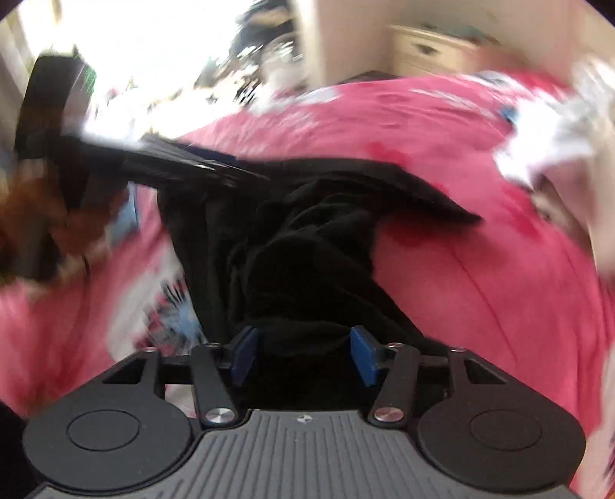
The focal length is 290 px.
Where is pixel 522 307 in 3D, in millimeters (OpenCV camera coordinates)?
(190, 48, 198)

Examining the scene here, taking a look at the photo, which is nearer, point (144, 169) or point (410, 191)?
point (144, 169)

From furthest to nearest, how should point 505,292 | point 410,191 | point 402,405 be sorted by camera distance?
1. point 410,191
2. point 505,292
3. point 402,405

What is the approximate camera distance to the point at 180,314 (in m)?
0.25

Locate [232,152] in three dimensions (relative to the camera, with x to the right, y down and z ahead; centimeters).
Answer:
(-11.4, -14.9, 41.3)

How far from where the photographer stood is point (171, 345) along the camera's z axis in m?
0.23

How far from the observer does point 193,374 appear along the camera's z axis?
0.07 meters

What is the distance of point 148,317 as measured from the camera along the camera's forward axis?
25.2cm

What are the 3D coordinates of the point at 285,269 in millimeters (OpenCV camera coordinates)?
(-13, 12, 171)

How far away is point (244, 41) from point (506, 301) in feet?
6.35

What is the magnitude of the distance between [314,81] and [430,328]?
1.58 metres

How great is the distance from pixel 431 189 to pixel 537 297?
15.0cm

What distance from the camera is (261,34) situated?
4.614 feet

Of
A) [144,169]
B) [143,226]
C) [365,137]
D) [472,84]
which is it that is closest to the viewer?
[144,169]

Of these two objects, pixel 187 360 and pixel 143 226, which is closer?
pixel 187 360

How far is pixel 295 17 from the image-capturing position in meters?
1.19

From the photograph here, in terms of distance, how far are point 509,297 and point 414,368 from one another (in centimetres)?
19.7

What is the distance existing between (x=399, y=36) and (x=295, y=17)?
58.4 cm

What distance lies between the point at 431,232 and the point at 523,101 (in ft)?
0.98

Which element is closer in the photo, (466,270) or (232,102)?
(466,270)

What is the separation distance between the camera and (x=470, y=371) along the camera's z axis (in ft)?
0.25

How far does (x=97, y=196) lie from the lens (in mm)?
162

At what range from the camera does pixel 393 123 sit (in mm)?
418
